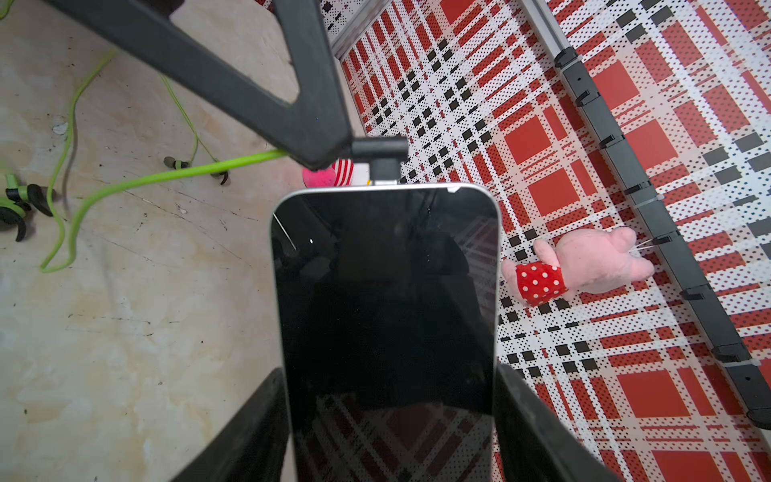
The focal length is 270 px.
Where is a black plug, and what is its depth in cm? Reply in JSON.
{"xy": [382, 160], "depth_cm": 8.3}
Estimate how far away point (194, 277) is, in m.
0.306
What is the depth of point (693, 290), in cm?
39.3
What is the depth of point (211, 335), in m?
0.297
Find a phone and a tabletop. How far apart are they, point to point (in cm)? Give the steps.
Phone: pixel (386, 300), depth ≈ 8.2 cm
Tabletop: pixel (125, 312), depth ≈ 25.2 cm
Difference in the image plane ≈ 25.1 cm
Depth difference = 25.2 − 8.2 = 17.0 cm
Total distance = √(difference in the image plane² + depth difference²) = √(25.1² + 17.0²) = 30.3 cm
